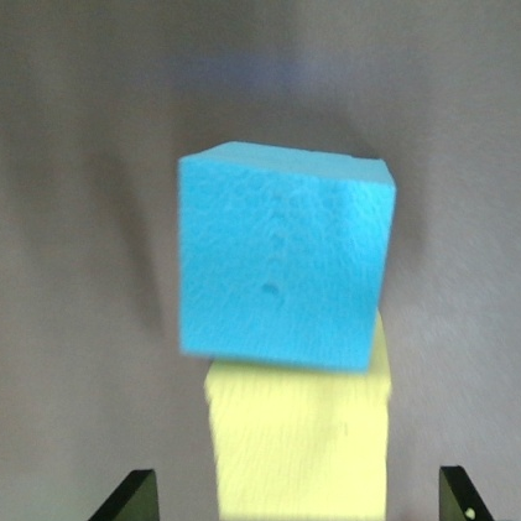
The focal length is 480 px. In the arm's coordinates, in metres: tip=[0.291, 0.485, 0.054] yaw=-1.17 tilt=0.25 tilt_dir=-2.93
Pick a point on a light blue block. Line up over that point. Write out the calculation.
Light blue block: pixel (285, 228)
Spot straight below the gripper: (299, 473)
Error right in the image ≈ -0.001 m
Error up in the image ≈ 0.085 m
Image right, in the arm's axes = (cos(yaw), sin(yaw)) = (cos(-1.17), sin(-1.17)) = (0.390, -0.921)
Image up, in the arm's axes = (-sin(yaw), cos(yaw)) = (0.921, 0.390)
Move = error right × image right + error up × image up = -0.001 × (0.390, -0.921) + 0.085 × (0.921, 0.390) = (0.078, 0.034) m
Goal = tip + move = (0.291, 0.485) + (0.078, 0.034) = (0.369, 0.519) m
Length of the move = √(0.078² + 0.034²) = 0.085 m
Already lined up (within 0.02 m)? 0.085 ≥ 0.02, so no
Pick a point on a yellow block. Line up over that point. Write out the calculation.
Yellow block: pixel (298, 433)
Spot straight below the gripper: (299, 473)
Error right in the image ≈ 0.001 m
Error up in the image ≈ 0.017 m
Image right, in the arm's axes = (cos(yaw), sin(yaw)) = (cos(-1.17), sin(-1.17)) = (0.390, -0.921)
Image up, in the arm's axes = (-sin(yaw), cos(yaw)) = (0.921, 0.390)
Move = error right × image right + error up × image up = 0.001 × (0.390, -0.921) + 0.017 × (0.921, 0.390) = (0.016, 0.006) m
Goal = tip + move = (0.291, 0.485) + (0.016, 0.006) = (0.307, 0.491) m
Length of the move = √(0.016² + 0.006²) = 0.017 m
Already lined up (within 0.02 m)? 0.017 < 0.02, so yes
